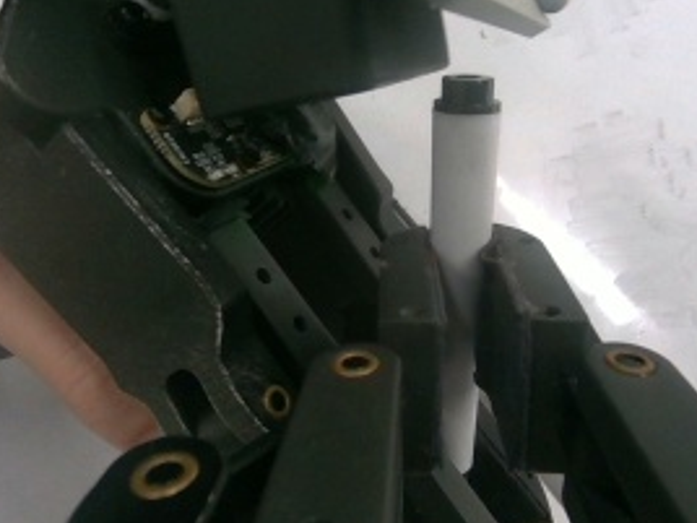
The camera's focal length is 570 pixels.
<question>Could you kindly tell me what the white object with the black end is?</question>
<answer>A marker</answer>
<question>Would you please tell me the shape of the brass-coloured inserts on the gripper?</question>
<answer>Round rings</answer>
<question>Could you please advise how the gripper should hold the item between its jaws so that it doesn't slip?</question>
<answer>Firmly but gently, around its middle</answer>
<question>Give me the direct distance from the spot at column 274, row 32 to the white marker @ column 464, row 230. I need it in millimeters.</question>
<answer>60 mm</answer>
<question>The spot at column 386, row 425 or the white marker @ column 464, row 230: which one is nearer the camera?</question>
<answer>the spot at column 386, row 425</answer>
